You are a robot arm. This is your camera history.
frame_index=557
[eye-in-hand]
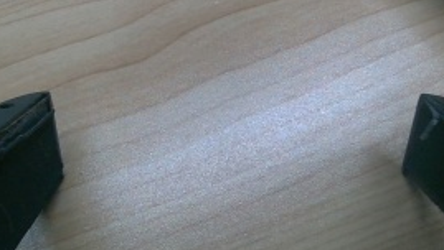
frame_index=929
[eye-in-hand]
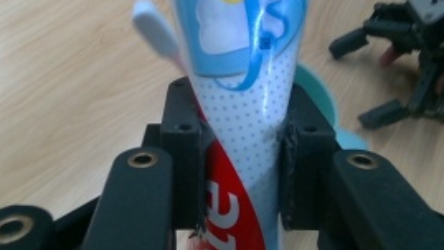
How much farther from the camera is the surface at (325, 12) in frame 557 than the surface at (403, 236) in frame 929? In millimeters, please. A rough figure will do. 63mm.
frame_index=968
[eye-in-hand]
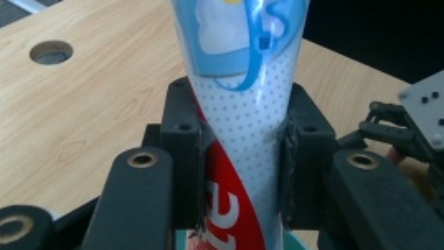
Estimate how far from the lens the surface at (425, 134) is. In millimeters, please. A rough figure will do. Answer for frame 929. Approximately 368mm.
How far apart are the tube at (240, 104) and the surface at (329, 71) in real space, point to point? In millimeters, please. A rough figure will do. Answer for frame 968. Approximately 419mm.
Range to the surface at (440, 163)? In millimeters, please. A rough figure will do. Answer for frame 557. Approximately 76mm.
